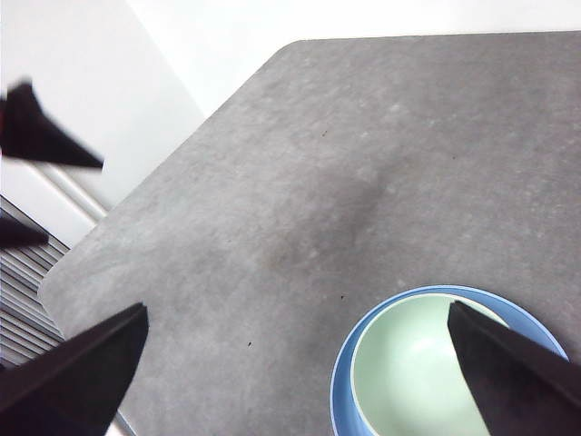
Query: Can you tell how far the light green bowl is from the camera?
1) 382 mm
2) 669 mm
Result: 1) 382 mm
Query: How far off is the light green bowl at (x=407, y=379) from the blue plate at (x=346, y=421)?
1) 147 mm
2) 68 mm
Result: 2) 68 mm
